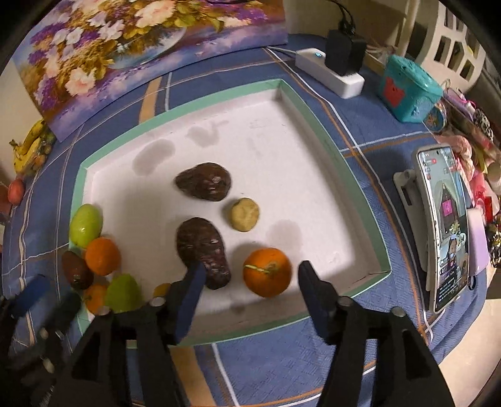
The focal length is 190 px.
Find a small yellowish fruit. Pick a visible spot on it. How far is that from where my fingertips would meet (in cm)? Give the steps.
Where the fingertips would meet: at (251, 267), depth ≈ 12.9 cm
Small yellowish fruit: at (245, 213), depth ≈ 14.3 cm
Ahead = object depth - fingertip depth = 14.3 - 12.9 = 1.4 cm
Right of the fingertips ≈ -0.4 cm
Down from the fingertips ≈ -3.7 cm
Distance = √(ahead² + right² + down²) = √(1.4² + (-0.4)² + (-3.7)²) = 4.0 cm
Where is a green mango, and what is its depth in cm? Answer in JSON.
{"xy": [85, 224], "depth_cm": 14.8}
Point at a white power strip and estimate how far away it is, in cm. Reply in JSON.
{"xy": [329, 73], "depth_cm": 19.9}
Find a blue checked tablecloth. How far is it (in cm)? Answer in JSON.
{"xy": [281, 360], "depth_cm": 12.3}
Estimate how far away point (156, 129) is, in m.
0.20
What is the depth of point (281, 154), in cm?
18.1
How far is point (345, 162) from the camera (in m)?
0.14
